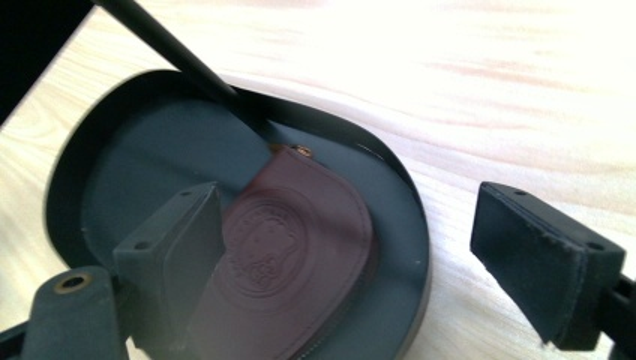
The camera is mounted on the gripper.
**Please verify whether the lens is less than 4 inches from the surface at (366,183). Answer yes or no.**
No

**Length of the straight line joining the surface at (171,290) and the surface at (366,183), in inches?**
5.0 inches

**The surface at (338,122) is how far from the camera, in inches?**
6.8 inches

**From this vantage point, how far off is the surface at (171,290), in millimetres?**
68 millimetres

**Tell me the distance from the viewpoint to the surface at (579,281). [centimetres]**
6.4 centimetres

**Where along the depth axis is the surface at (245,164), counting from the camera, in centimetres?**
22.0 centimetres

